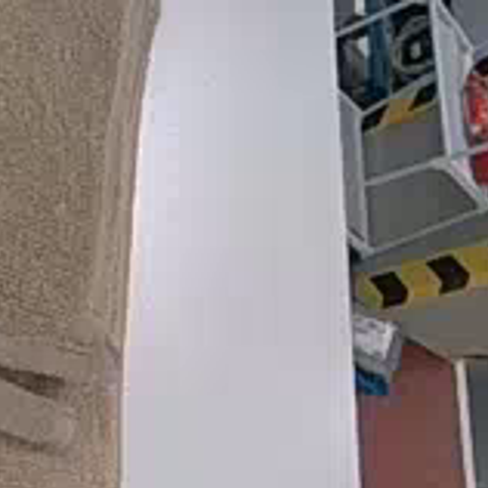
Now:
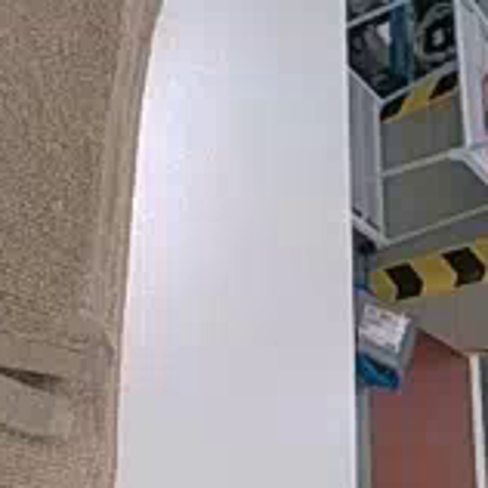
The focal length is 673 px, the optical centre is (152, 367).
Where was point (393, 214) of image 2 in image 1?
[377, 224]
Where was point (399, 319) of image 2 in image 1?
[386, 327]
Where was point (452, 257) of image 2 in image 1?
[436, 265]
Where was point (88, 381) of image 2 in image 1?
[92, 384]
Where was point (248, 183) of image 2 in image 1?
[245, 190]
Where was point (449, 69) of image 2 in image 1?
[428, 81]
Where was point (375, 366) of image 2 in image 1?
[363, 373]
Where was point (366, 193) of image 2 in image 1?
[352, 204]
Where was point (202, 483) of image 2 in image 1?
[208, 487]
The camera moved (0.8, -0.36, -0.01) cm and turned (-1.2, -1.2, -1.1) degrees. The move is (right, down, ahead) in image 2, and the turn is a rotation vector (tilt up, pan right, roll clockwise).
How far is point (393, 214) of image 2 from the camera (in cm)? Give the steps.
In image 1: (377, 224)
Lens distortion: small
Without the rotation = (377, 224) rotated by (1.2, 1.2, 1.1) degrees = (397, 213)
Shift in x = 397 - 393 = 4 px, too small to triangulate
Depth: about 214.3 cm
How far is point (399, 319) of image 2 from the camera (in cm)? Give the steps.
In image 1: (386, 327)
Lens distortion: small
Without the rotation = (386, 327) rotated by (1.2, 1.2, 1.1) degrees = (403, 317)
Shift in x = 403 - 399 = 4 px, too small to triangulate
Depth: about 199.0 cm
